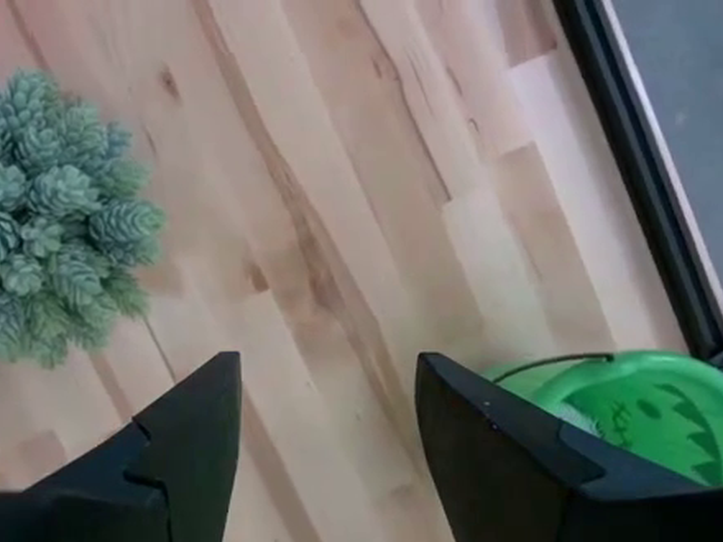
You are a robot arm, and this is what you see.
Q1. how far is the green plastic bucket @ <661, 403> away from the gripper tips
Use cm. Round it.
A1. 29 centimetres.

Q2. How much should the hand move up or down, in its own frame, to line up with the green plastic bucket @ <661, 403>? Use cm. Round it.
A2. Down 12 centimetres.

